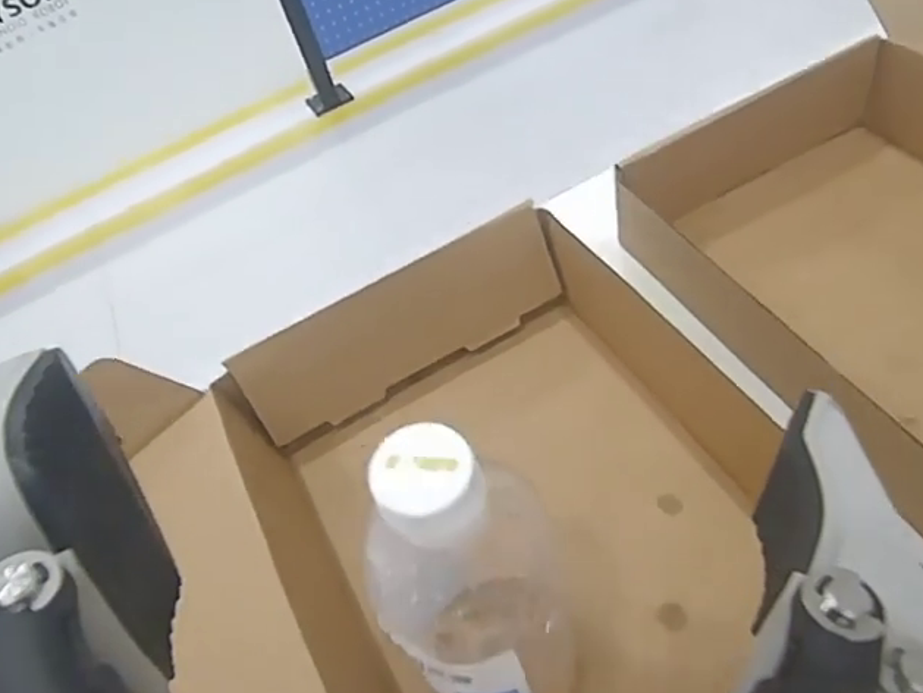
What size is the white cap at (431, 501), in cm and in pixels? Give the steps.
Real span ~ 3.3 cm
Edge pixels: (406, 426), (445, 543)
Span in the image = sqrt((445 - 406)**2 + (543 - 426)**2) = 123 px
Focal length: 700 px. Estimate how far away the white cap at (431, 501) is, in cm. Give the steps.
Distance = focal length * real span / span in the image = 700 * 3.3 / 123 = 18.8 cm
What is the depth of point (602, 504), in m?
0.365
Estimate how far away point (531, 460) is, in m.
0.390
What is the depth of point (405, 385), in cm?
44.1
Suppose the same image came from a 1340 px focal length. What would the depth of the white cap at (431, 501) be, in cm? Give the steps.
Distance = focal length * real span / span in the image = 1340 * 3.3 / 123 = 36.0 cm
